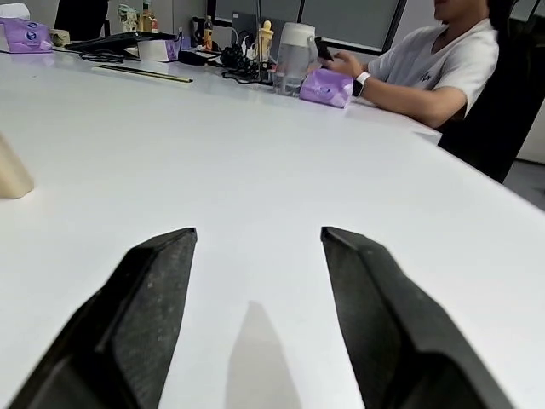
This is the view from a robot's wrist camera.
> Point (247, 256) is how far from point (324, 238) (mm)?
80
> Given 410 millimetres, is point (109, 221) nearer the camera than that? True or false?
True.
> Which is the closer of the two, point (131, 210) or point (14, 280)?
point (14, 280)
